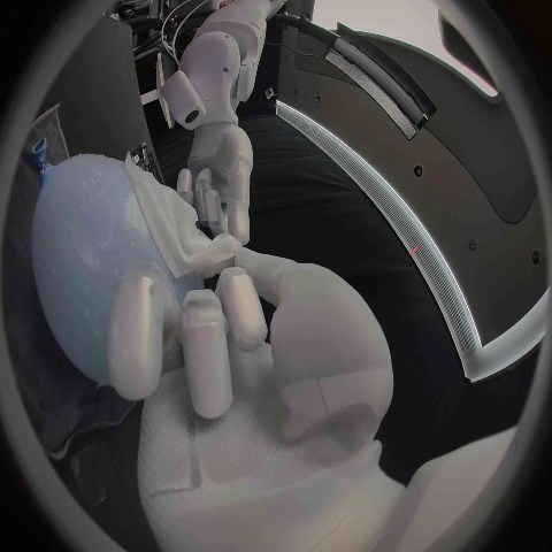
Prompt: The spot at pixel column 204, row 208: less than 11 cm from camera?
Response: nope

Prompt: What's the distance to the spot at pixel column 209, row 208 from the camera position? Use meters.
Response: around 0.17 m

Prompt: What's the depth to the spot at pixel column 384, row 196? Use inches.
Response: around 42 in

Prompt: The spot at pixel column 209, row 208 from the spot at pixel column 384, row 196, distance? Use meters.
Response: around 1.48 m

